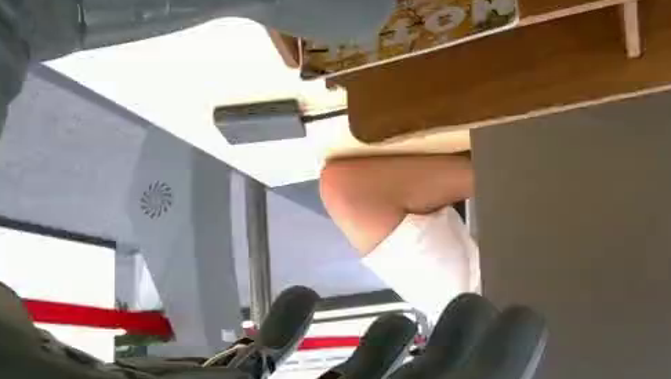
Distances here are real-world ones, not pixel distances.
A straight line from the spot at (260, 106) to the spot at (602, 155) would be 0.327 m long.
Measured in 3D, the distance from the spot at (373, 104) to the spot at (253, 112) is 0.369 m.
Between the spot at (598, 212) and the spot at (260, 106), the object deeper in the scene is the spot at (260, 106).
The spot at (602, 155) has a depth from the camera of 0.334 m.
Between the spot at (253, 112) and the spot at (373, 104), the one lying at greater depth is the spot at (253, 112).
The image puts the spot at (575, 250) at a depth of 0.312 m.
